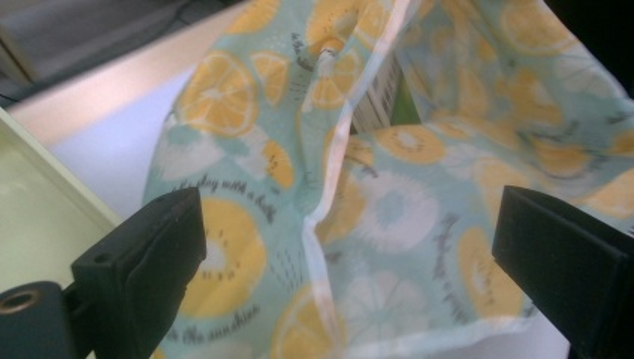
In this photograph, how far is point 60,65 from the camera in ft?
4.321

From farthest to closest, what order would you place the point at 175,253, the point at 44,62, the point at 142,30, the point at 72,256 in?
the point at 142,30, the point at 44,62, the point at 72,256, the point at 175,253

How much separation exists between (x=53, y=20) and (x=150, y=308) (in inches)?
77.11

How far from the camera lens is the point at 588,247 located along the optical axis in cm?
6.4

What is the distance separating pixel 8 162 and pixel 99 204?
17.9 centimetres

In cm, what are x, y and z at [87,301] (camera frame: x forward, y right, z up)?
(5.6, -4.0, -2.1)

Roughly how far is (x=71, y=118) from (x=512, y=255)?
1.452 feet

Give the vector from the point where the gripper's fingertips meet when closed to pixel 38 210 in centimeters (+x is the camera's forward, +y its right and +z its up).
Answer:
(16.8, -25.4, -1.9)

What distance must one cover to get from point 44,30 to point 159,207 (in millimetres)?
1889

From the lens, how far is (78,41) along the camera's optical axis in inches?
55.63

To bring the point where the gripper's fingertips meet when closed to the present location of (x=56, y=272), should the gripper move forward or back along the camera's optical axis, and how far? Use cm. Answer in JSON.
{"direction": "forward", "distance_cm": 14.1}

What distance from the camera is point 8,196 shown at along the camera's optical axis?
0.935 ft

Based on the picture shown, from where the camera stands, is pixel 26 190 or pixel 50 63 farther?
pixel 50 63

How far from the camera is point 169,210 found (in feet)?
0.243

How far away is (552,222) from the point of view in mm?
73

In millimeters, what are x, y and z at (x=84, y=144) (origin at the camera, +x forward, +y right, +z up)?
(333, -241, 37)

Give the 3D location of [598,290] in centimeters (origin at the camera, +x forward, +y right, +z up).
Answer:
(6.3, 5.5, -2.2)

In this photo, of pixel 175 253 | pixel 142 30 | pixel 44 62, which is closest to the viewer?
pixel 175 253

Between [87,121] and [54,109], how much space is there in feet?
0.147

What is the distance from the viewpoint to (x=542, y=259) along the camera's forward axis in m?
0.076

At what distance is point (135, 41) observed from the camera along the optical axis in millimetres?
1465

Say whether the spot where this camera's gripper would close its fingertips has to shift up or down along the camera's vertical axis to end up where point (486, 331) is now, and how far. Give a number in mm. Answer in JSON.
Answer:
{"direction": "down", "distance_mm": 81}

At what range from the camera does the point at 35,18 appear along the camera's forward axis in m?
1.434

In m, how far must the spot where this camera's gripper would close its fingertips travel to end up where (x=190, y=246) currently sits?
0.054

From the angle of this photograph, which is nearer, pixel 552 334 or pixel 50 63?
pixel 552 334

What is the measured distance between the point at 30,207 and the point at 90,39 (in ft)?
4.979

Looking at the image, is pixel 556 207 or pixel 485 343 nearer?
pixel 556 207
